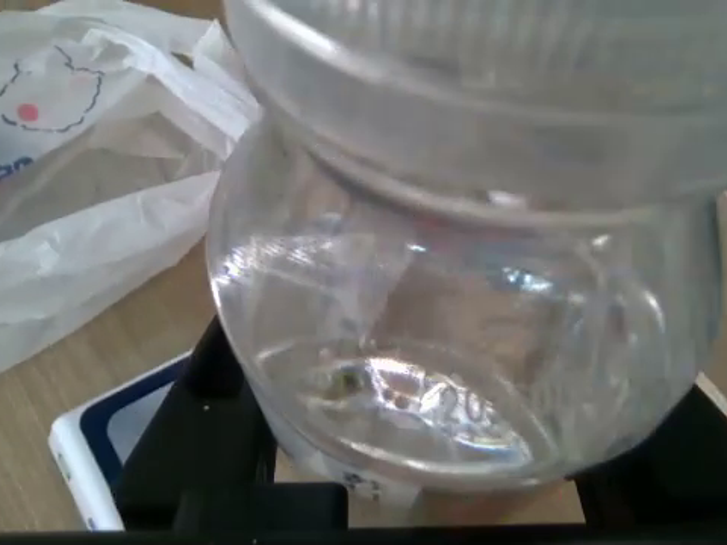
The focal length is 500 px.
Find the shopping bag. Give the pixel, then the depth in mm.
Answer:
(32,199), 388 mm

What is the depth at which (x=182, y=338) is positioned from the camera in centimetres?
40.7

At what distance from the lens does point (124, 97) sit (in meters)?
0.41

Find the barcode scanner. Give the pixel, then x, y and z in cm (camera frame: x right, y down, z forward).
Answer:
(106,439), at (-15.6, 10.2, 29.7)

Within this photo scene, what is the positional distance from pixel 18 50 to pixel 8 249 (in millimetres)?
169

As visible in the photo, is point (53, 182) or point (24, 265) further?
point (53, 182)

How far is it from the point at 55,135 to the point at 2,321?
15.6 centimetres

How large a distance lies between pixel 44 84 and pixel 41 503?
0.982ft

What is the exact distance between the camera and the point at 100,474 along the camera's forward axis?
288 millimetres

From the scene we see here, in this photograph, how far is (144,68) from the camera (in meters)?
0.41

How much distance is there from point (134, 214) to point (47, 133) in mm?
131

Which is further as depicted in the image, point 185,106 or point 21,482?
point 185,106

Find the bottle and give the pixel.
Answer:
[486, 305]

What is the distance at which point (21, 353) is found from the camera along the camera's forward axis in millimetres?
343

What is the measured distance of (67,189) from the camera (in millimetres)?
396

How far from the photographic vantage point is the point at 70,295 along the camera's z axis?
0.34 m

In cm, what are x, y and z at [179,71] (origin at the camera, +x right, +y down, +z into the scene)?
(-15.1, -16.5, 40.1)

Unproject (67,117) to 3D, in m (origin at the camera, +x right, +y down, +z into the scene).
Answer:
(-0.237, -0.124, 0.388)

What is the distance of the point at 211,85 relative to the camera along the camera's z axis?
39.8 centimetres
